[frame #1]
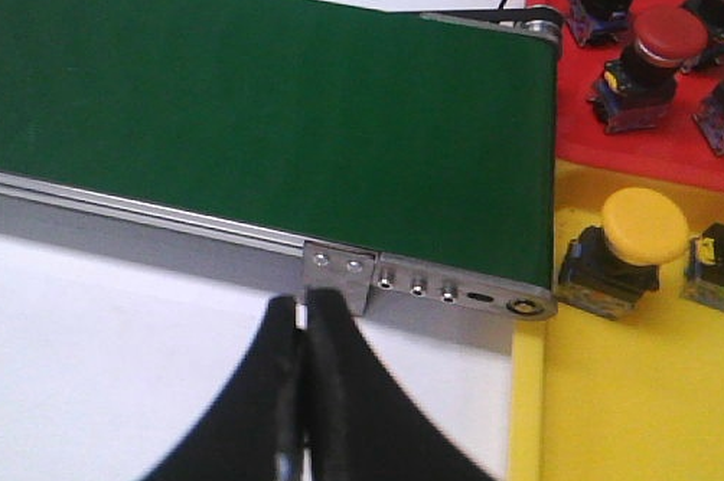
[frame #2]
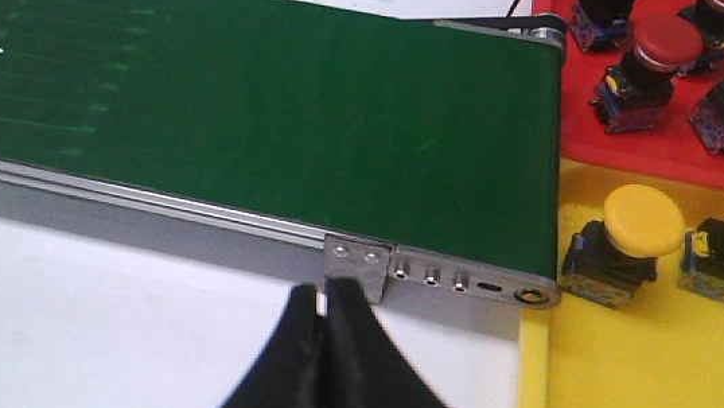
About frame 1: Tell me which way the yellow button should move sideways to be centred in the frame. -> left
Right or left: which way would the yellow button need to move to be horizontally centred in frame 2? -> left
